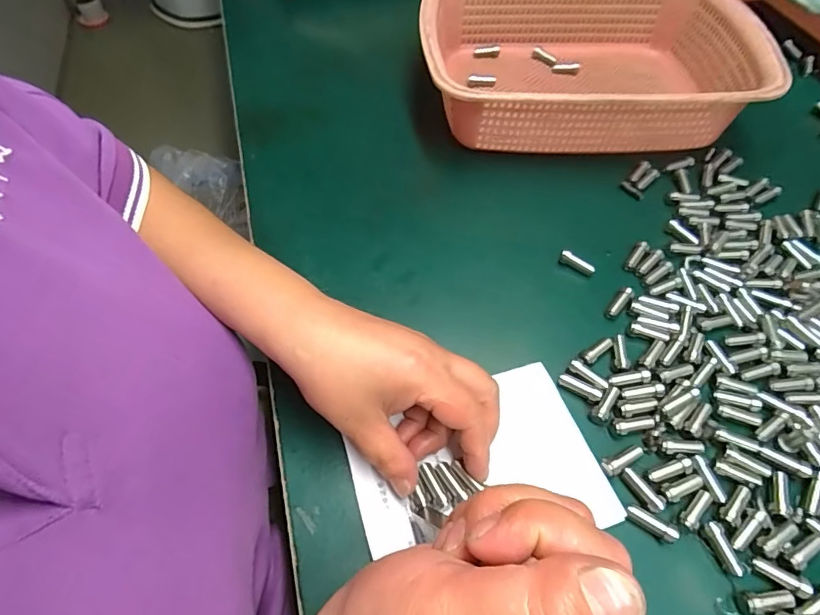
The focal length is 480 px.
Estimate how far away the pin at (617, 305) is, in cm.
35.0
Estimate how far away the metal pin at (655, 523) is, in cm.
26.8
